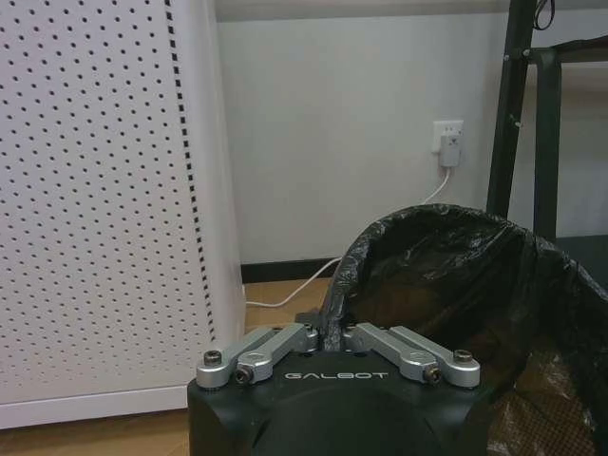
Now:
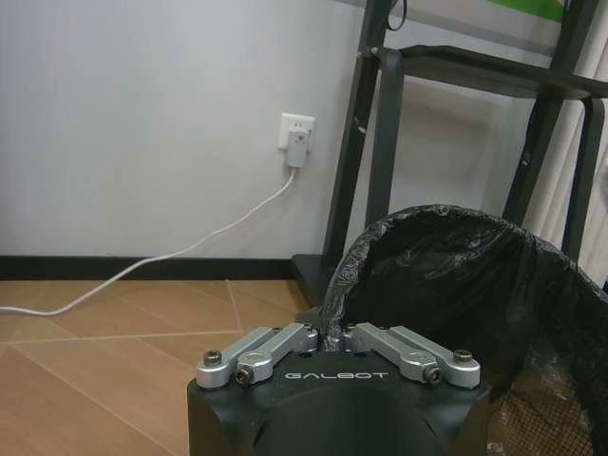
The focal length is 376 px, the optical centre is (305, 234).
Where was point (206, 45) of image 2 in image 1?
[368, 78]
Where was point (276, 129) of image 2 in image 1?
[430, 136]
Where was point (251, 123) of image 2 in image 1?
[408, 135]
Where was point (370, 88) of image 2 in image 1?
[520, 86]
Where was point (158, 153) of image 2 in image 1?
[335, 172]
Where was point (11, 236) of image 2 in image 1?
[236, 250]
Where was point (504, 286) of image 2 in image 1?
moved
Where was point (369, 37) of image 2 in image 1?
[516, 40]
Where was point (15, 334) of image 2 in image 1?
[262, 320]
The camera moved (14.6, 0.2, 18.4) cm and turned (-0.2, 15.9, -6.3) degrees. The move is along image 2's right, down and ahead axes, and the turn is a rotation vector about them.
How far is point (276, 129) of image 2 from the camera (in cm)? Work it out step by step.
In image 1: (430, 136)
Lens distortion: small
Corrected for the turn = (430, 136) rotated by (0.2, -15.9, 6.3) degrees = (331, 148)
Parallax in x = 331 - 276 = 55 px
Pixels from centre = 331 - 305 = 26 px
Depth = (focal length * move right - pixels from centre * move ahead) / parallax = (376 * 14.6 - 26 * 18.4) / 55 = (5489.6 - 478.4) / 55 = 5011.2 / 55 = 91.1 cm
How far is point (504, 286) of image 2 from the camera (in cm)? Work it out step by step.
In image 1: it moved, so can't triangulate
Estimated depth ≈ 25.0 cm
